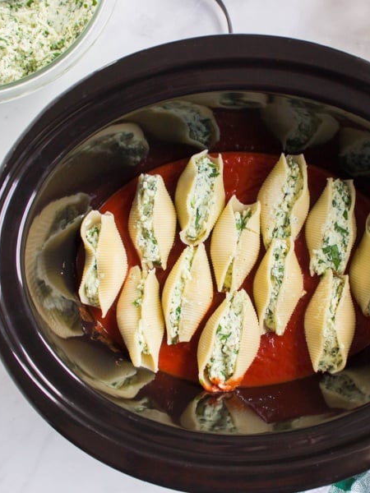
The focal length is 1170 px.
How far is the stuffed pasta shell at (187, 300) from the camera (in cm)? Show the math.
Edge pixels: (182, 251), (192, 335)
Real size ~ 5.4 cm
Size in the image = sqrt((192 - 182)**2 + (335 - 251)**2) = 85 px
Distance from the camera = focal length * real size / size in the image = 1170 * 5.4 / 85 = 74.3 cm
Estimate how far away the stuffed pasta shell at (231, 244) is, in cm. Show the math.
Edge pixels: (237, 199), (219, 292)
Real size ~ 6.0 cm
Size in the image = sqrt((237 - 219)**2 + (292 - 199)**2) = 95 px
Distance from the camera = focal length * real size / size in the image = 1170 * 6.0 / 95 = 73.9 cm
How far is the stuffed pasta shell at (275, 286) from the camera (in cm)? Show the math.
Edge pixels: (294, 249), (259, 324)
Real size ~ 5.2 cm
Size in the image = sqrt((294 - 259)**2 + (324 - 249)**2) = 83 px
Distance from the camera = focal length * real size / size in the image = 1170 * 5.2 / 83 = 73.3 cm
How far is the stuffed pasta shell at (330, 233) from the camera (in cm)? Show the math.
Edge pixels: (337, 178), (337, 273)
Real size ~ 6.0 cm
Size in the image = 273 - 178 = 95 px
Distance from the camera = focal length * real size / size in the image = 1170 * 6.0 / 95 = 73.9 cm
